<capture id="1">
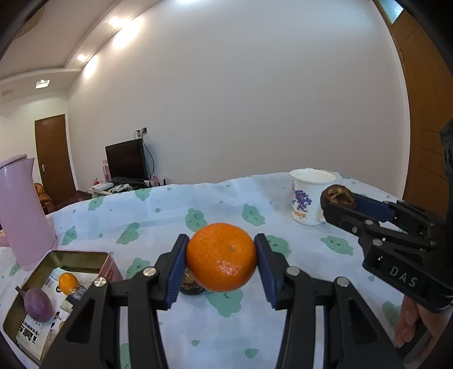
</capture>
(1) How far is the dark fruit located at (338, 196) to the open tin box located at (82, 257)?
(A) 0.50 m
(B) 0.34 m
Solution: B
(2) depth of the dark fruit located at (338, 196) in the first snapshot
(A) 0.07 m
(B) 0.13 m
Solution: B
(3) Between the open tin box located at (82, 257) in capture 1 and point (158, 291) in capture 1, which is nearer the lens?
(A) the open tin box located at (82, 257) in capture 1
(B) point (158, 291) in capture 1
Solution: B
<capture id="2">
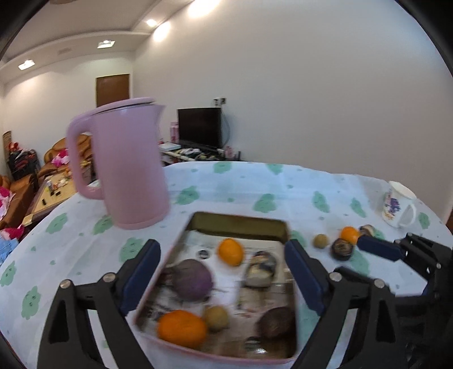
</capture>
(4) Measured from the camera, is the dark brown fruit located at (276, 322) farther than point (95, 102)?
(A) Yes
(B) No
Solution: B
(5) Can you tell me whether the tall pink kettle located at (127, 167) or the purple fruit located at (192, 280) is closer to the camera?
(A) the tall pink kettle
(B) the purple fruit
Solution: B
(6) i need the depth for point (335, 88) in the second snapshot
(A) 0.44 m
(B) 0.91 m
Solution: B
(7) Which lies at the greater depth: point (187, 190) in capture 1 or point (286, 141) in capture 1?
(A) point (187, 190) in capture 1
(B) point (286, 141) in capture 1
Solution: B
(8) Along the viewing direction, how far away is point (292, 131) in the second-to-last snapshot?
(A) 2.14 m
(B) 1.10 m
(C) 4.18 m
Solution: B
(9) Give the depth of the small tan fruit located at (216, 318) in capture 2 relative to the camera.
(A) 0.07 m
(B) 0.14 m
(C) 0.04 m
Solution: B
